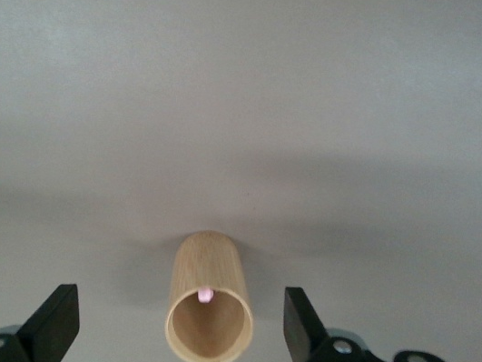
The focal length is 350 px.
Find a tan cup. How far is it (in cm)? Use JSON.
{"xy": [208, 335], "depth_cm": 35.7}
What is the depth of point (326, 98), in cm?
39.2
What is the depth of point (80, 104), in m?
0.397
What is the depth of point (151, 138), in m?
0.404
